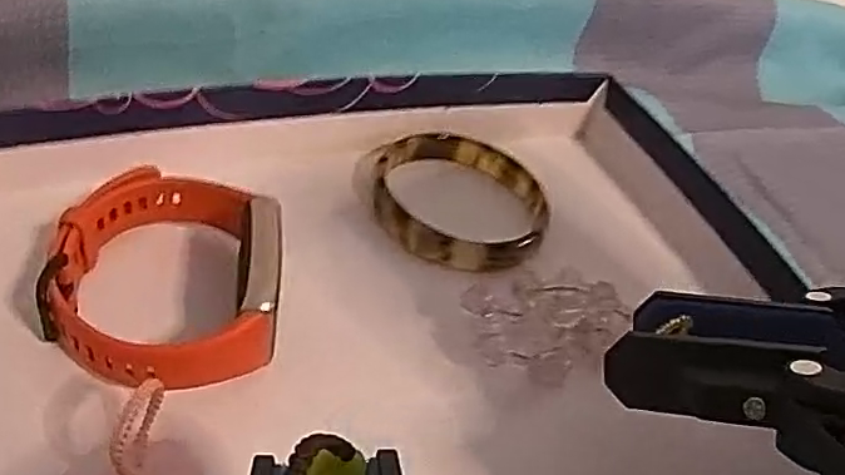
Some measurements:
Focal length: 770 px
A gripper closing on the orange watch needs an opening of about 59 millimeters.
